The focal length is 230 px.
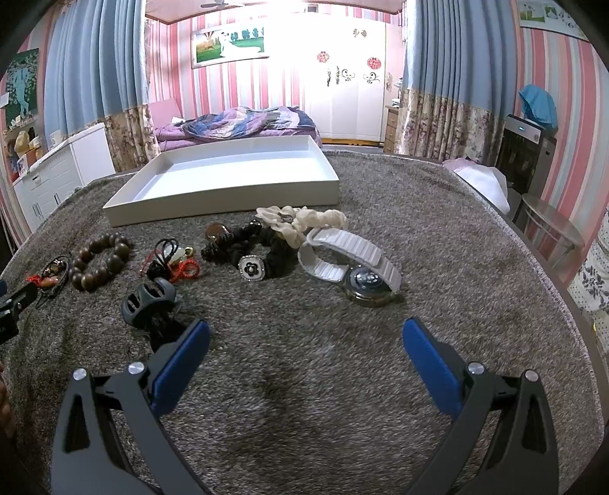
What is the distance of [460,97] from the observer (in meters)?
1.121

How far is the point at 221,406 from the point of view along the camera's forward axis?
11.0 cm

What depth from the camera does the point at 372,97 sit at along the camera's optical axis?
2.906 metres

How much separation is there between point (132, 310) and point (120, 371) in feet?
0.167

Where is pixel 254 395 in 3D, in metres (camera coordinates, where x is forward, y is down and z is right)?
(0.118, 0.086, -0.030)

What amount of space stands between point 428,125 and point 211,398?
1.766 m

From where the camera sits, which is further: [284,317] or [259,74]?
[259,74]

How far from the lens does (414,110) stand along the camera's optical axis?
123.7cm

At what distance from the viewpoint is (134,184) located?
0.314m

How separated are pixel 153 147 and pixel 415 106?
5.911 ft

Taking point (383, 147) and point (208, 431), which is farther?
point (383, 147)

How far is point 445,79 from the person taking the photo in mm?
1054

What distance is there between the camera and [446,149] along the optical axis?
138.8 cm

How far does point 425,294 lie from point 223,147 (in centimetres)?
44.4

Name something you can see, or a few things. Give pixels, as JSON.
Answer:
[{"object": "watch", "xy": [353, 262]}]

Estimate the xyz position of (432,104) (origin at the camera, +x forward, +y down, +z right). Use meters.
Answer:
(1.194, -0.993, 0.865)

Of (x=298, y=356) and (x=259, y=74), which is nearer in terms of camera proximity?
(x=298, y=356)

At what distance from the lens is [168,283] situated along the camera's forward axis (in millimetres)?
149
